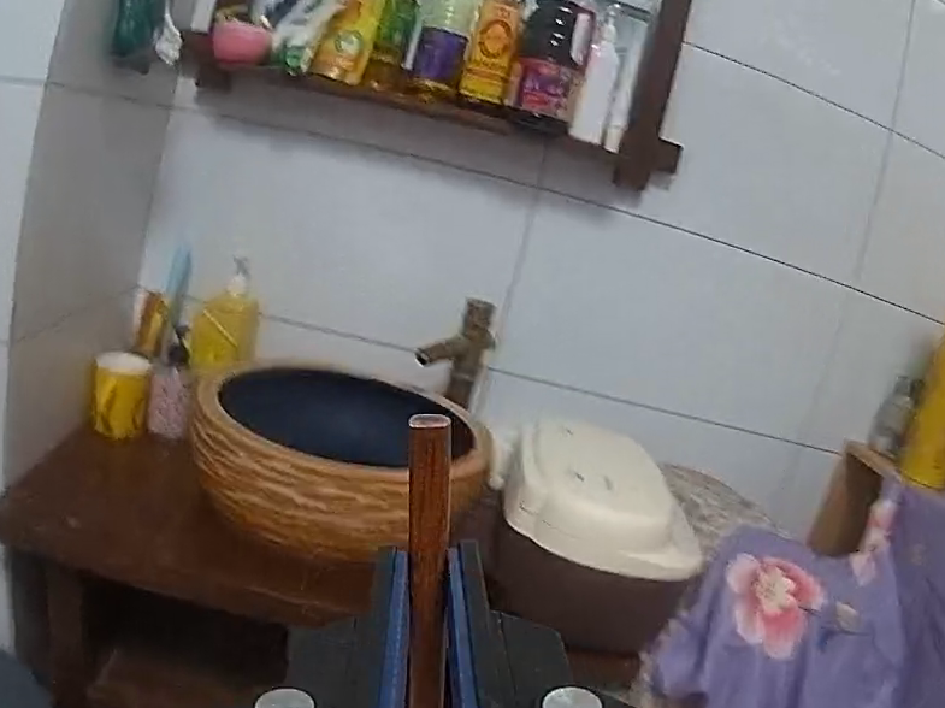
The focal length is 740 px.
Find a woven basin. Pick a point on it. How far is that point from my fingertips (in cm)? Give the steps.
Where the fingertips would meet: at (426, 570), depth ≈ 13.1 cm
Woven basin: at (329, 506), depth ≈ 77.1 cm
Ahead = object depth − fingertip depth = 77.1 − 13.1 = 64.0 cm
Right of the fingertips ≈ -10.4 cm
Down from the fingertips ≈ 10.2 cm
Total distance = √(ahead² + right² + down²) = √(64.0² + (-10.4)² + 10.2²) = 65.6 cm
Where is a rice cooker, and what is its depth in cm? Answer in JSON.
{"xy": [596, 555], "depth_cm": 72.1}
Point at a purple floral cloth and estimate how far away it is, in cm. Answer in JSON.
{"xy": [884, 659], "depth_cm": 81.9}
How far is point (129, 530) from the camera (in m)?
0.794
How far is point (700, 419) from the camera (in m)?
1.207
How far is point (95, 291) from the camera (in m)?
0.971
